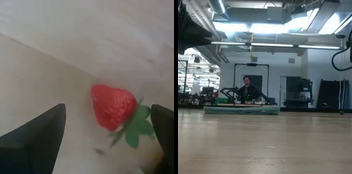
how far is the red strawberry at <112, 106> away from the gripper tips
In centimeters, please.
1.3 cm
